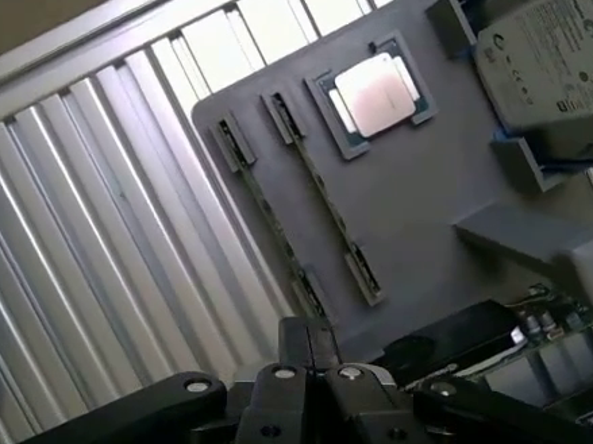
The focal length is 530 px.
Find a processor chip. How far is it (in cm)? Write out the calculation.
Position in the image: (374, 95)
Endpoints: (338, 113), (411, 76)
Size in the image = √((411 - 338)² + (113 - 76)²) = 82 px
Physical size ≈ 4.9 cm
Distance from the camera = focal length · physical size / size in the image = 530 · 4.9 / 82 = 31.7 cm
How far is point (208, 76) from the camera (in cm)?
34.2
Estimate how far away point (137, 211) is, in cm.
34.7
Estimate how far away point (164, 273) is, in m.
0.35
